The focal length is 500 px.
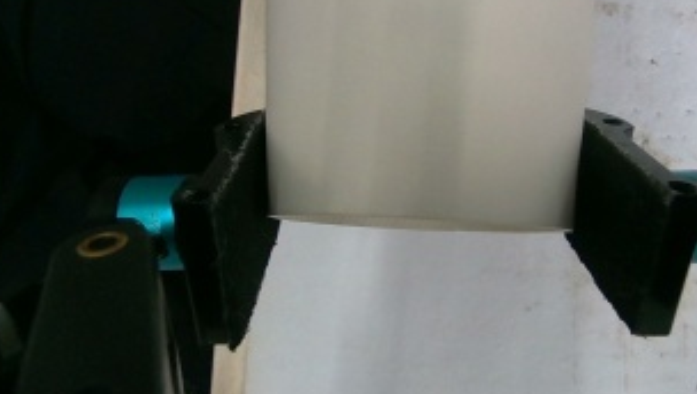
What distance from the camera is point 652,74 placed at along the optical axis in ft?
0.73

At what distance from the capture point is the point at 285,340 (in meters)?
0.22

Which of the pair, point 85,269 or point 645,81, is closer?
point 85,269

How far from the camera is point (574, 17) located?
0.226 ft

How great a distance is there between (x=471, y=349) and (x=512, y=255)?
45 millimetres

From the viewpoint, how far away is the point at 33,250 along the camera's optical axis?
1.140ft

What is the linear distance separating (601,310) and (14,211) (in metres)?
0.36

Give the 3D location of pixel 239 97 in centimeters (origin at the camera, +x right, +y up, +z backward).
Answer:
(-4.9, 4.6, -22.8)

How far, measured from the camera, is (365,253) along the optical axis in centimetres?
22.1

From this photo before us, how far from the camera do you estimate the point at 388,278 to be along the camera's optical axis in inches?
8.67

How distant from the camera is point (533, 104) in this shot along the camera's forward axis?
6.7cm

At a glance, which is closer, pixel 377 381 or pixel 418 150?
pixel 418 150

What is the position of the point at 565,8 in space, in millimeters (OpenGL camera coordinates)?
(31, 27, -68)

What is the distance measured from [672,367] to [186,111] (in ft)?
1.10

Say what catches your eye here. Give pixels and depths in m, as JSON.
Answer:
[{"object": "cup", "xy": [425, 58], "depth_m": 0.064}]

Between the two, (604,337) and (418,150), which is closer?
(418,150)

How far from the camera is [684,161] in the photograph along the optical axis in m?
0.22

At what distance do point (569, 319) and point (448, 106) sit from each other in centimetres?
18.7
